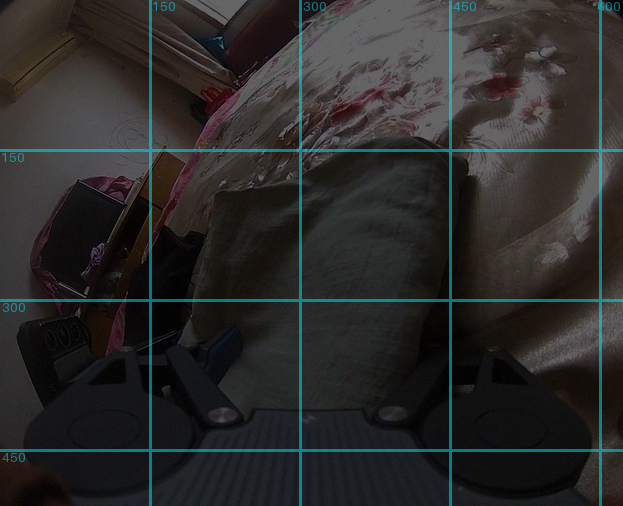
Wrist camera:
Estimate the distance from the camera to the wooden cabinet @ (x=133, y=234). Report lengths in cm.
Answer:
137.4
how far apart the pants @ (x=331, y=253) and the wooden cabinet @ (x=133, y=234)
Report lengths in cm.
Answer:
157.8
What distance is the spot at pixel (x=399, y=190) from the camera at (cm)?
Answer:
14.1
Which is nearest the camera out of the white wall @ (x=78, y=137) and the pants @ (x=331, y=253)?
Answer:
pants
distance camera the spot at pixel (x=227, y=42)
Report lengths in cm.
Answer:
177.1
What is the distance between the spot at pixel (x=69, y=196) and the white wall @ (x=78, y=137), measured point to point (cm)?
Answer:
57.9
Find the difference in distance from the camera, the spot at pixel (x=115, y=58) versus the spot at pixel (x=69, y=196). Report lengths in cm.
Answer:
34.3
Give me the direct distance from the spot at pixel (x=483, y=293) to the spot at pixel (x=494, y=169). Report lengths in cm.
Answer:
7.5
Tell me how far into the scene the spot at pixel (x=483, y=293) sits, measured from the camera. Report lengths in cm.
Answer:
11.5
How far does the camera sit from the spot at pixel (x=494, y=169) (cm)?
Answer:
13.5
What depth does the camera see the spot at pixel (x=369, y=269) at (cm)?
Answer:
11.6
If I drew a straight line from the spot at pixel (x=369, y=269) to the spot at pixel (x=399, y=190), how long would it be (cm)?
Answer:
5.1
